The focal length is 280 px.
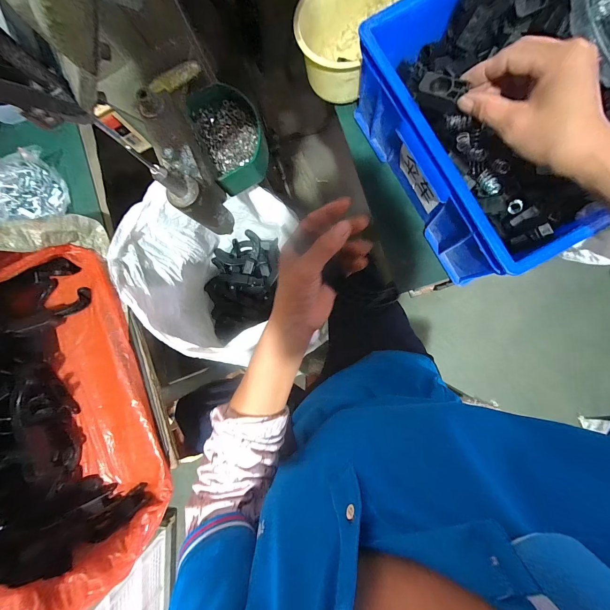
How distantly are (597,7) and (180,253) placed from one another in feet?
2.155

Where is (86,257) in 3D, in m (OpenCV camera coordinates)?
(-0.364, -0.079, 0.467)

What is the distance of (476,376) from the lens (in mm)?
1178

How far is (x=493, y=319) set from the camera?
119.9 centimetres

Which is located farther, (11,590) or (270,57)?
(270,57)

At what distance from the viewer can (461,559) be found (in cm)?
14.3

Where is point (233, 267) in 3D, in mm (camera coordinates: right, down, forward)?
(-209, -110, 825)

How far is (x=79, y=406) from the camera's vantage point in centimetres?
47.9

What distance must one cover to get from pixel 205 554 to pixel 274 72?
1302mm

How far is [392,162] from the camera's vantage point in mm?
434

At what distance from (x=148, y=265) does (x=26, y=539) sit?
43.7cm

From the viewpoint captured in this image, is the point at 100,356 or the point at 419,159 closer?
the point at 419,159

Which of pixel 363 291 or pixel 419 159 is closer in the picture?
pixel 419 159

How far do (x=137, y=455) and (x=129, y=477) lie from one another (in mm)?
44

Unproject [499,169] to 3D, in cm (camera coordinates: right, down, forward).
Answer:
(25.8, -18.0, 37.2)

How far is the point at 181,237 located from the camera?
23.09 inches

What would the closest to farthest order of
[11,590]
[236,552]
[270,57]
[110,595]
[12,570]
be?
[236,552] → [11,590] → [12,570] → [110,595] → [270,57]

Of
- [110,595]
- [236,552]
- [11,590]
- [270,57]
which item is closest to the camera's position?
[236,552]

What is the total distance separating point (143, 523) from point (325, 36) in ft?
2.555

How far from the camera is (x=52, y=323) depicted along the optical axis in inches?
18.43

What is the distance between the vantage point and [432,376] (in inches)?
18.35

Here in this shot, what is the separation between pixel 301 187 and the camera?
108.5 cm

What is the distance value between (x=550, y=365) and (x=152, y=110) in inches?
57.74
